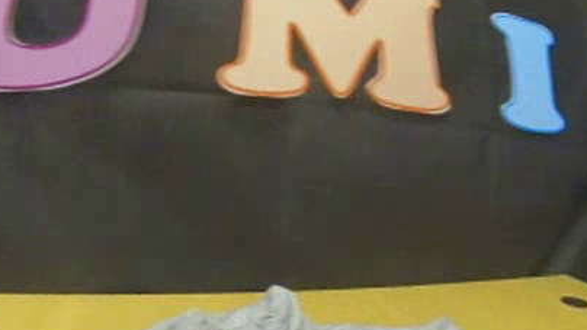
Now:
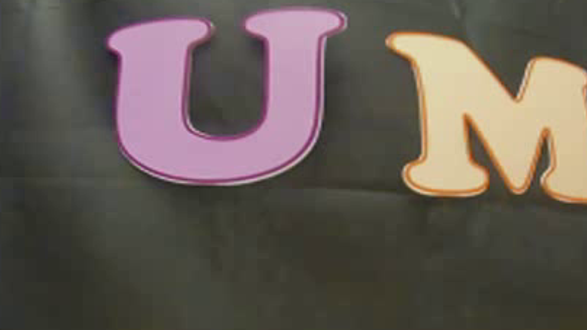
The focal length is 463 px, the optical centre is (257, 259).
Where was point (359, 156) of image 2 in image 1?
[181, 62]
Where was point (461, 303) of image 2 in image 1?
[281, 207]
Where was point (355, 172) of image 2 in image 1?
[174, 76]
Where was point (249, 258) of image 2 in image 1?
[64, 164]
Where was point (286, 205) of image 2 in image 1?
[104, 110]
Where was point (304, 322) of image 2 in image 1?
[121, 226]
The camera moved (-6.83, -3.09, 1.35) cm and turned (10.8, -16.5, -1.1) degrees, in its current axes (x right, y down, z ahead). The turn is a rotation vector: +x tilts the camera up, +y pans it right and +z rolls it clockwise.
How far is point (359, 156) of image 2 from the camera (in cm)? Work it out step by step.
Match in image 1: (181, 62)
Lens distortion: too large to triangulate
Depth ≈ 60.3 cm
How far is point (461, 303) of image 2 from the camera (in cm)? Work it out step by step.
Match in image 1: (281, 207)
Lens distortion: too large to triangulate
Depth ≈ 61.8 cm
